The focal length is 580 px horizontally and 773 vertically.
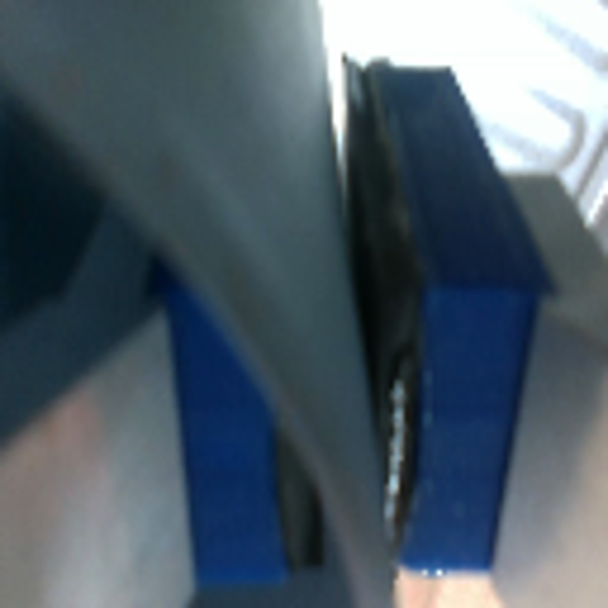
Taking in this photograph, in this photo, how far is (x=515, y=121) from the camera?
246mm

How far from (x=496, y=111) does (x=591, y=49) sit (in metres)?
0.04

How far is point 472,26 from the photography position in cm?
22.8

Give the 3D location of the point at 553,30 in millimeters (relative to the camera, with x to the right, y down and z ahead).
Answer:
(99, -81, 236)

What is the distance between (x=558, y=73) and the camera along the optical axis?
0.24 meters

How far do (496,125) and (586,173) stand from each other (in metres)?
0.05

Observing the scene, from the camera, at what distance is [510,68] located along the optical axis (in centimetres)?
23.8

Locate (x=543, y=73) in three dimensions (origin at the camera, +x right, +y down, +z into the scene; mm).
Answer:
(98, -70, 242)

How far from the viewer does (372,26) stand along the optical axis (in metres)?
0.22

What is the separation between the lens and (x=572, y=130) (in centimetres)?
25.7

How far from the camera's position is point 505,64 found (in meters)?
0.24

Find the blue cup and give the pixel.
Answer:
[463, 311]

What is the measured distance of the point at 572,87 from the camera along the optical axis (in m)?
0.25
